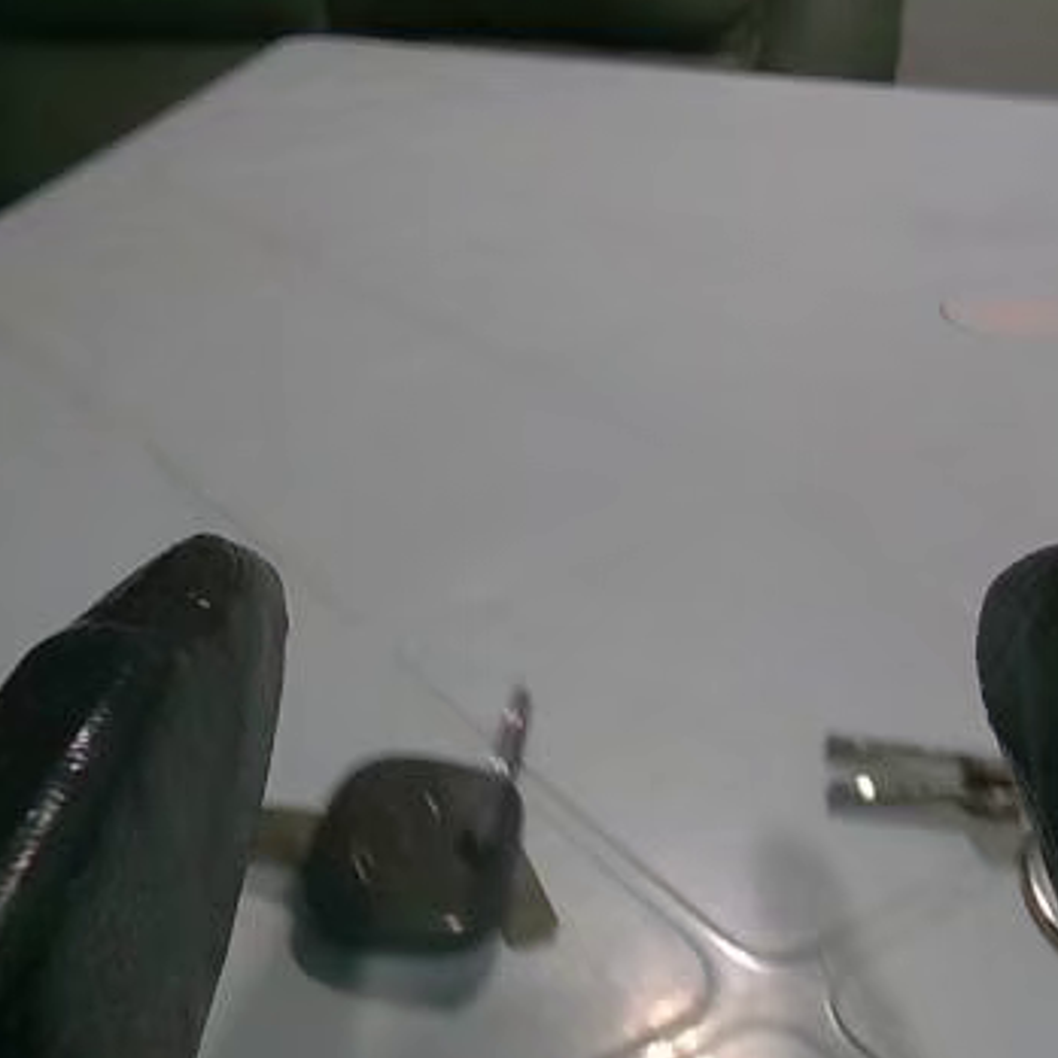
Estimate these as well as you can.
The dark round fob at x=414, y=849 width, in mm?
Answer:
33 mm wide.
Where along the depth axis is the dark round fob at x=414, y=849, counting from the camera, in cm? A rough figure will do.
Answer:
19 cm, roughly.
